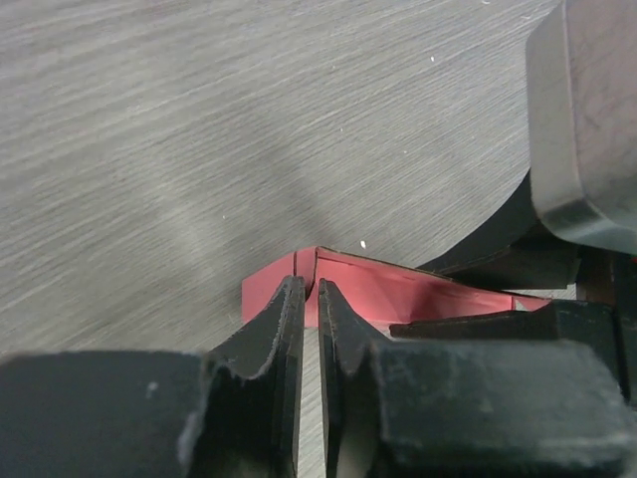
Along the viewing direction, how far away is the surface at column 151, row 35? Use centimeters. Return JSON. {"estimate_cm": 24.5}
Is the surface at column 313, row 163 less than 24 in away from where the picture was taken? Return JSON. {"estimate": true}
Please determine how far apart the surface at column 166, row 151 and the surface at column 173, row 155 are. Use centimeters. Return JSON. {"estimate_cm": 0.5}
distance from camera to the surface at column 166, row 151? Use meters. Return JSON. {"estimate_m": 0.237}
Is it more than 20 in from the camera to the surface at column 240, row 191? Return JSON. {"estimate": false}
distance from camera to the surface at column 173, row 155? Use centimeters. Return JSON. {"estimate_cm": 23.9}
